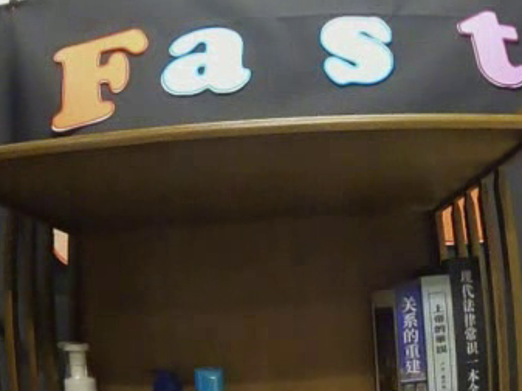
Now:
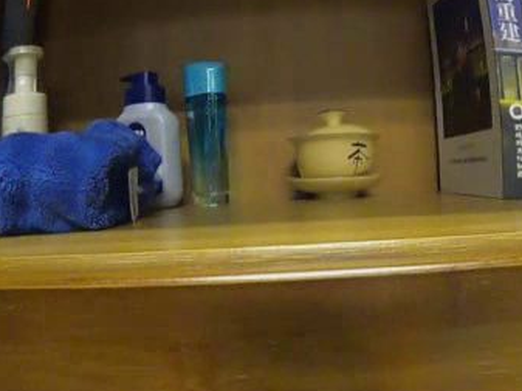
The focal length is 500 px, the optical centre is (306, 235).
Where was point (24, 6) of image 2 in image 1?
[65, 291]
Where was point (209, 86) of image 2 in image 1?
[213, 387]
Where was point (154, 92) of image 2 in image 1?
[174, 386]
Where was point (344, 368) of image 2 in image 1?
out of view
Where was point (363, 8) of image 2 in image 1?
[323, 303]
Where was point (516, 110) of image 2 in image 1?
out of view
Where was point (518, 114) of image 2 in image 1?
out of view
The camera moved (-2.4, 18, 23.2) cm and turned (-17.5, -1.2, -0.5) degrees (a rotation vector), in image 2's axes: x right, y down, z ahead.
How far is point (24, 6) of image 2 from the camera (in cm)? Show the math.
Match in image 1: (65, 291)
Lens distortion: too large to triangulate
Depth by eye: about 43.4 cm
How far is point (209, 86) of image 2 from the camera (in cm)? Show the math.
Match in image 1: (213, 387)
Lens distortion: too large to triangulate
Depth by eye: about 43.5 cm
